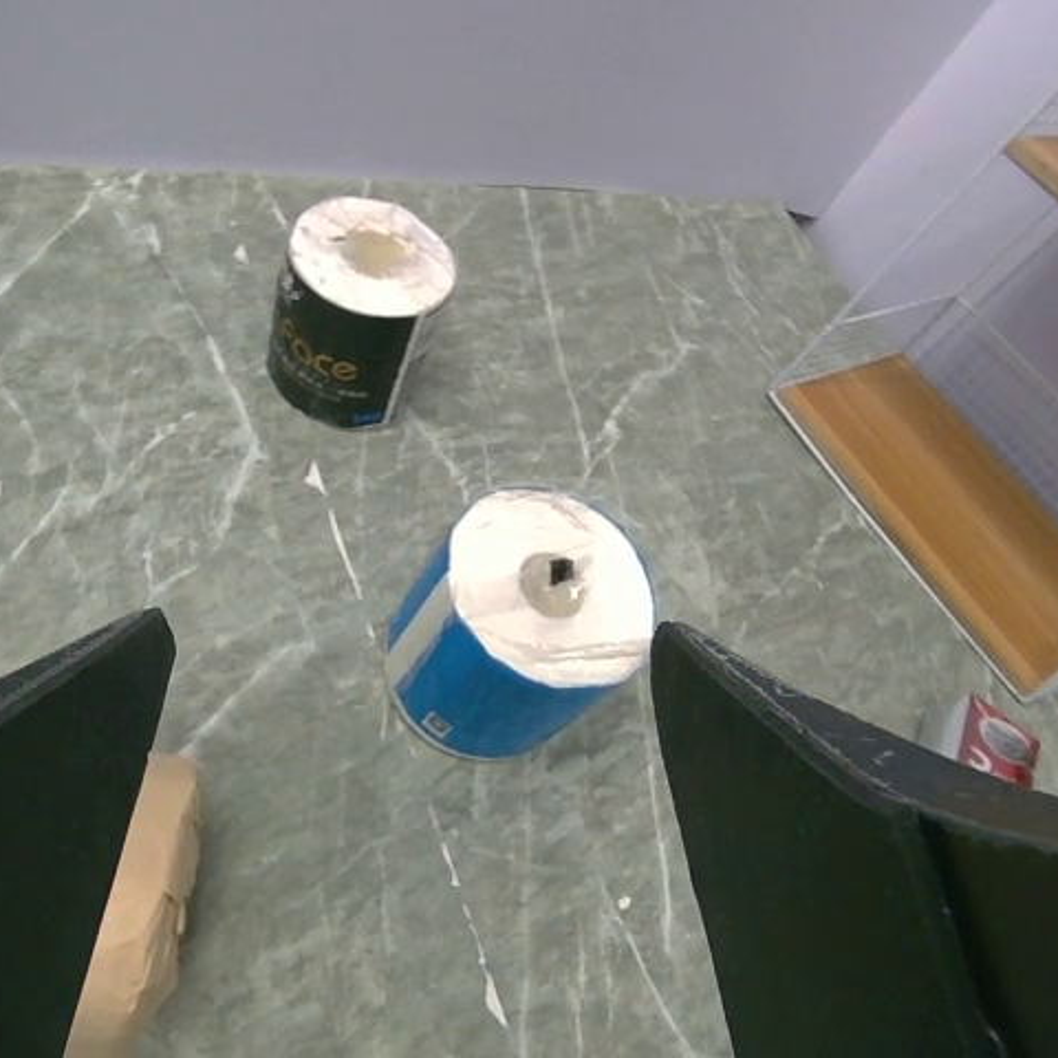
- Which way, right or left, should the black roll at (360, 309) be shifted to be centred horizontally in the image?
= right
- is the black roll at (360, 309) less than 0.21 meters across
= Yes
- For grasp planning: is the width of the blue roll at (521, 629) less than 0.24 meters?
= Yes
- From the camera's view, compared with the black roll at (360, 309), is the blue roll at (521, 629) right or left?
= right
